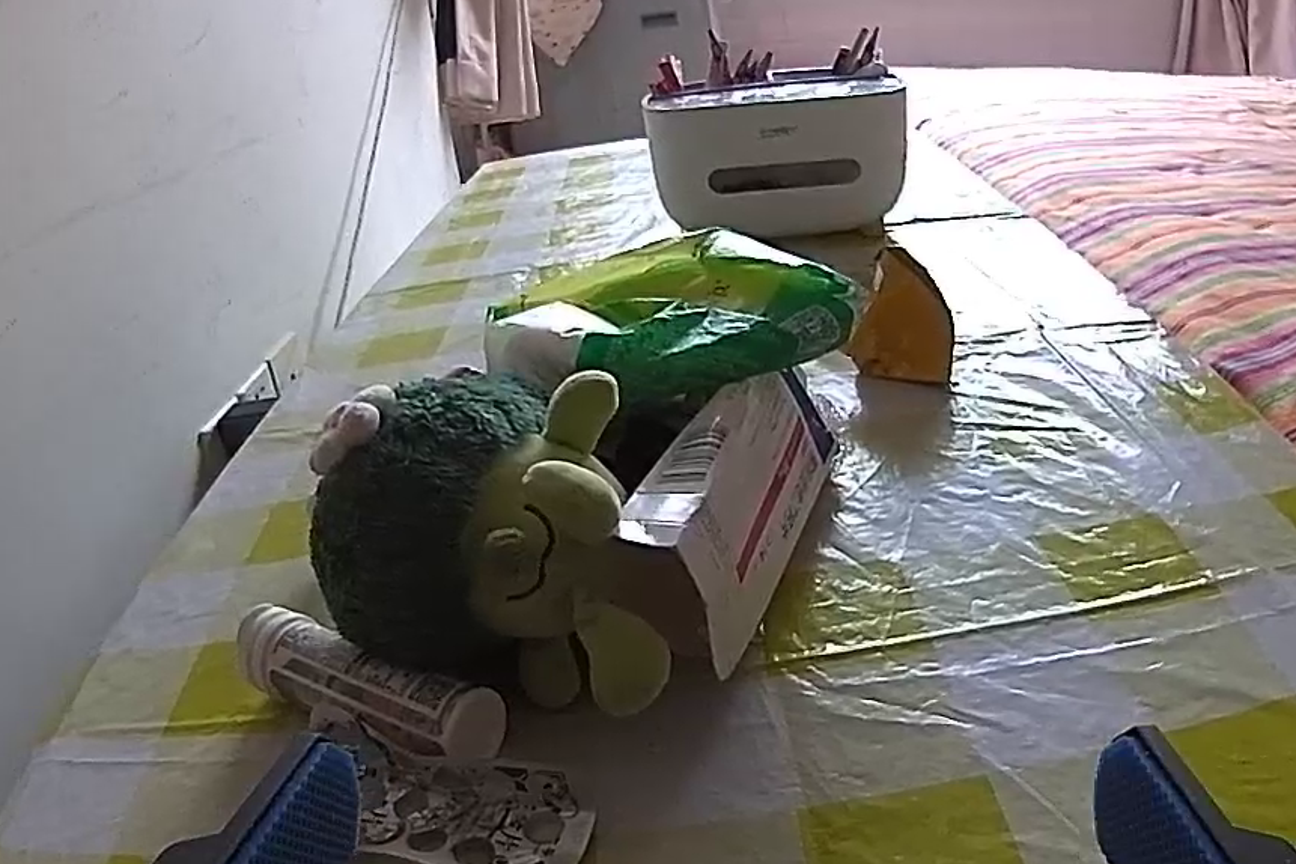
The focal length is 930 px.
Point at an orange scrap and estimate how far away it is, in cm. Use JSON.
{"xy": [903, 327], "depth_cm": 46.9}
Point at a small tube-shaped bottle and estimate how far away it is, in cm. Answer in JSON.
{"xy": [366, 681], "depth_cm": 27.3}
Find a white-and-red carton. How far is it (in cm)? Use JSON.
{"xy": [735, 508], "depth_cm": 29.1}
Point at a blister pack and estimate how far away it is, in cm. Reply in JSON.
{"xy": [479, 824], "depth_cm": 25.0}
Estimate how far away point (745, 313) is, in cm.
32.9
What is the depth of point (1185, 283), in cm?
58.5
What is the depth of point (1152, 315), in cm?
57.6
